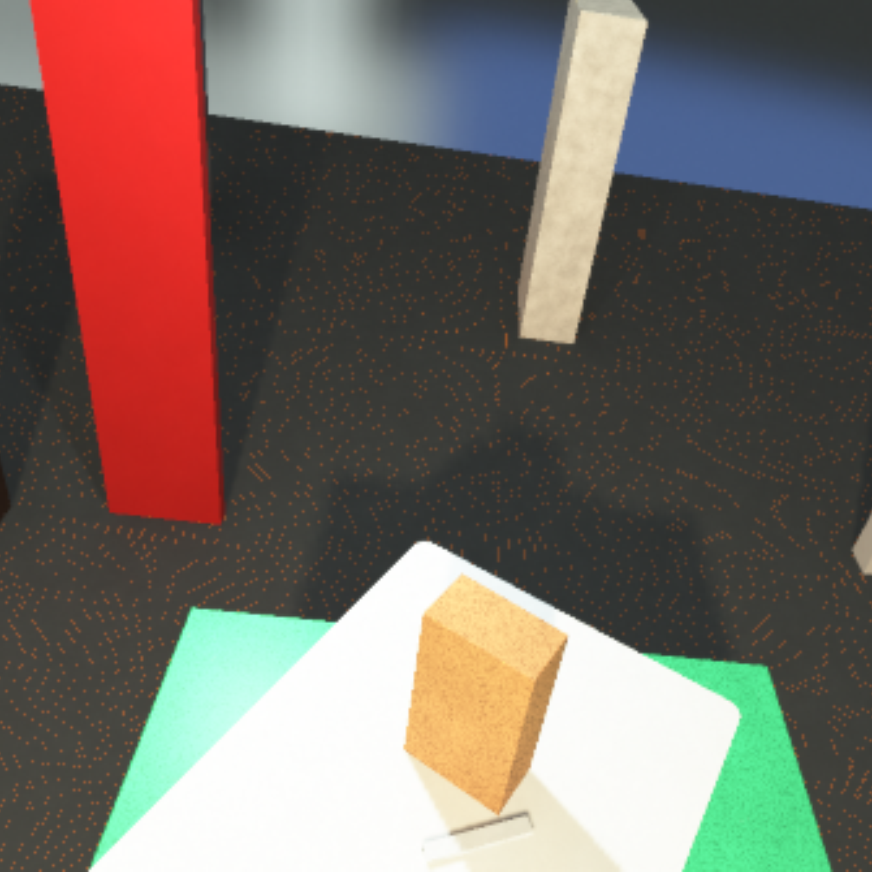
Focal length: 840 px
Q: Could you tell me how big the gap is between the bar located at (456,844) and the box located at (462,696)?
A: 1.0cm
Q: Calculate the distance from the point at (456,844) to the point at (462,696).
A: 14.6cm
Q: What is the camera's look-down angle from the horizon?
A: 37°
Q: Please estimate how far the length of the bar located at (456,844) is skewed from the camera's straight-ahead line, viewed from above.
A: 69°
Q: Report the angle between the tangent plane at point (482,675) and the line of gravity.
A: 0°
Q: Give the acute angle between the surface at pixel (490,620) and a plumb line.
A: 90°
